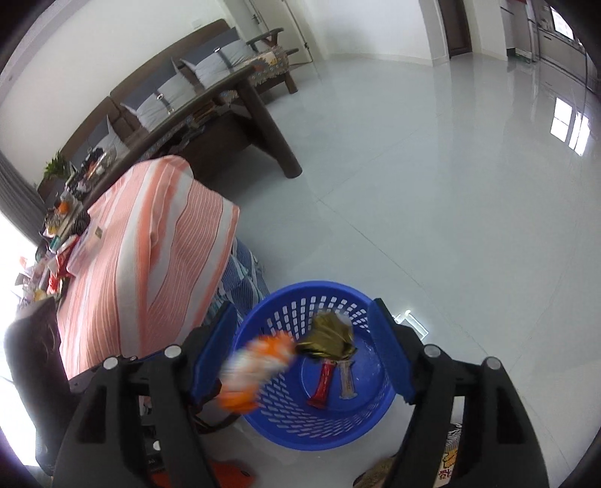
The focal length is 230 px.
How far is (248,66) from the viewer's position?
21.74 inches

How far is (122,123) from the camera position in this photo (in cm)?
140.5

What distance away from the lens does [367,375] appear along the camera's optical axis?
41.7cm

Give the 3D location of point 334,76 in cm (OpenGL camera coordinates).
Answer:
(30.1, 151.3, -158.2)

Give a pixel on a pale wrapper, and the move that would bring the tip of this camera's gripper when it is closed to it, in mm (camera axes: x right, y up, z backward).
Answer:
[348,379], offset (101, -239, -298)

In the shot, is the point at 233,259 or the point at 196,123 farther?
the point at 196,123

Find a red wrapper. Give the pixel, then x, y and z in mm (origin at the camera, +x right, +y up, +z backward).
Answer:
(323, 383), at (50, -287, -435)

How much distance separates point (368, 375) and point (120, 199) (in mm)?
619

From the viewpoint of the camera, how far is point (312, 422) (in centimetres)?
32.6

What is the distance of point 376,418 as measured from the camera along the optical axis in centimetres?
22.8

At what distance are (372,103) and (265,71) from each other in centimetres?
88.6

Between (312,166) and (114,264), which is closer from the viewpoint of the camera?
(114,264)

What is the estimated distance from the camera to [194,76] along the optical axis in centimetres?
145.8

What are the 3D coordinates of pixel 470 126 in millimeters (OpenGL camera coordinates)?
(798, 580, -746)

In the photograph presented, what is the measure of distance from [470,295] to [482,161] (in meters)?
0.560

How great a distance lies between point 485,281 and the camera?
0.450m

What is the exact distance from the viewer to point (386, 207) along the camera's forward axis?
26.85 inches

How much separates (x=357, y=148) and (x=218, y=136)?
2.045 ft

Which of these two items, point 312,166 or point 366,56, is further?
point 366,56
